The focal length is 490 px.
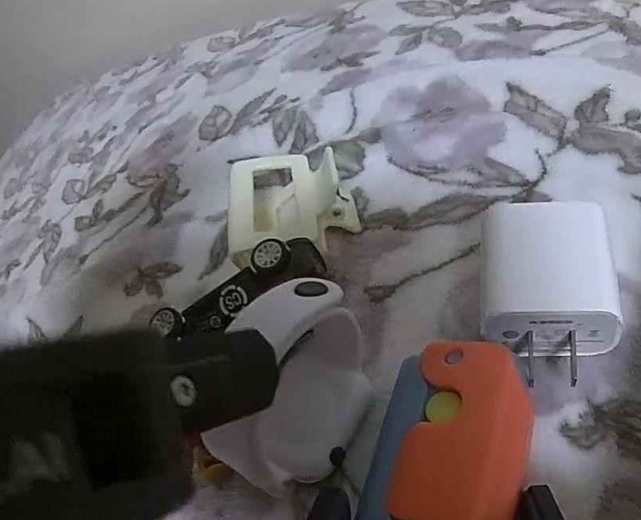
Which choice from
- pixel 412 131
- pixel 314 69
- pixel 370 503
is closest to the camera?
pixel 370 503

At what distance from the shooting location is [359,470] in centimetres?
13.6

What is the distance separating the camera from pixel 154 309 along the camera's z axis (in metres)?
0.225

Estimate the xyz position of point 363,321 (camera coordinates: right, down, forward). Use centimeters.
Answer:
(1.5, 2.2, 17.2)

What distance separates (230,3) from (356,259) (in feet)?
1.341

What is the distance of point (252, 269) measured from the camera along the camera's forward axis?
0.167 meters

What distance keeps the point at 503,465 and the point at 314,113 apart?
0.217 meters

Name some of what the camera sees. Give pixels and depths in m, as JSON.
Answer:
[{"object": "charger", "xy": [551, 285], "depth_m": 0.124}]

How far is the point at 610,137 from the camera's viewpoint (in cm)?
18.2

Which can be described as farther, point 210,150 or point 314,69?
point 314,69

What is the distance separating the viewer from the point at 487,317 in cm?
12.8

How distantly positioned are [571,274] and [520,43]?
0.200 metres

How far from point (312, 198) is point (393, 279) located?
46mm

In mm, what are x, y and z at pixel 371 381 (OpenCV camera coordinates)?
(16, 40, 154)

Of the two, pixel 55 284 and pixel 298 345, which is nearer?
pixel 298 345

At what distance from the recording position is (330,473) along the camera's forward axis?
0.452ft

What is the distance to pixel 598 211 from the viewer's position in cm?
13.5

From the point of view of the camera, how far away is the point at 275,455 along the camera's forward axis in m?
0.124
